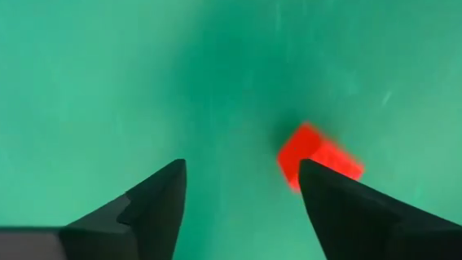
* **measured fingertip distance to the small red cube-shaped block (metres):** 0.06
